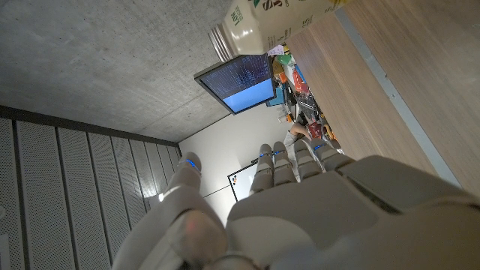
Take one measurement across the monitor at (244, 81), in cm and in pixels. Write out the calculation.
True span ≈ 36.8 cm
Endpoints: (212, 95), (271, 70)
Span in the image = √((271 − 212)² + (95 − 70)²) = 64 px
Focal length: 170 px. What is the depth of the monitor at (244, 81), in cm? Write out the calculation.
Distance = focal length × true span / span in the image = 170 × 36.8 / 64 = 97.7 cm
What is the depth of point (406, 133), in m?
0.220
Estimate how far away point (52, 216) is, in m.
1.031
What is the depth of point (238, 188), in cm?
208.1
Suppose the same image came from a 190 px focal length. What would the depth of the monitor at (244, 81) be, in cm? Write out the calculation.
Distance = focal length × true span / span in the image = 190 × 36.8 / 64 = 109.2 cm
